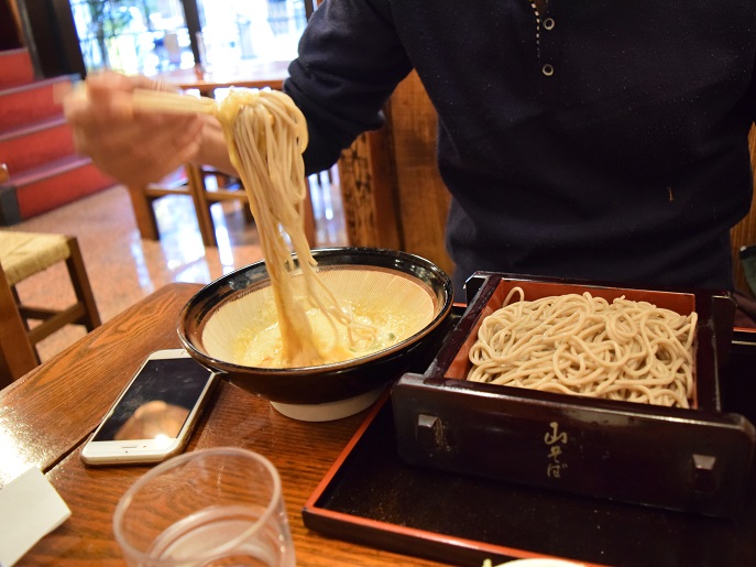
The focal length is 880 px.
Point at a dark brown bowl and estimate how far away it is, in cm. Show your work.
Location: (326, 378)
Edge pixels: (192, 353), (442, 323)
Apparent size = √((442 - 192)² + (353 - 323)²) = 252 px
Physical size ≈ 15.5 cm
Distance from the camera = focal length × physical size / apparent size = 880 × 15.5 / 252 = 54.1 cm
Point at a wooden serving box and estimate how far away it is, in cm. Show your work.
Location: (582, 425)
Edge pixels: (391, 395), (754, 438)
Apparent size = √((754 - 391)² + (438 - 395)²) = 366 px
Physical size ≈ 19.5 cm
Distance from the camera = focal length × physical size / apparent size = 880 × 19.5 / 366 = 46.9 cm
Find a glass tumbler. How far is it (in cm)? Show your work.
Location: (206, 512)
Edge pixels: (113, 519), (285, 510)
Apparent size = √((285 - 113)² + (519 - 510)²) = 172 px
Physical size ≈ 8.8 cm
Distance from the camera = focal length × physical size / apparent size = 880 × 8.8 / 172 = 45.0 cm
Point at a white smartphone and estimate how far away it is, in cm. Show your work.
Location: (152, 412)
Edge pixels: (90, 465), (201, 364)
Apparent size = √((201 - 90)² + (465 - 364)²) = 150 px
Physical size ≈ 9.5 cm
Distance from the camera = focal length × physical size / apparent size = 880 × 9.5 / 150 = 55.7 cm
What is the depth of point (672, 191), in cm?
72.4
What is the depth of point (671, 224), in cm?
72.1
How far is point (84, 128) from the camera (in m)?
0.57
